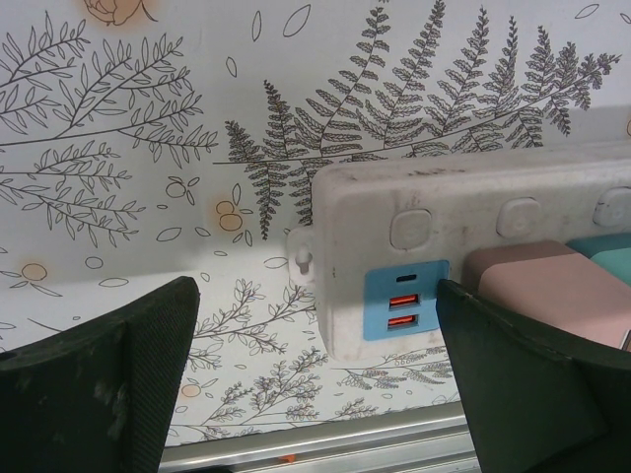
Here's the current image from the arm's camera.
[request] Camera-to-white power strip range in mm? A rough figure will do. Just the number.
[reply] 131
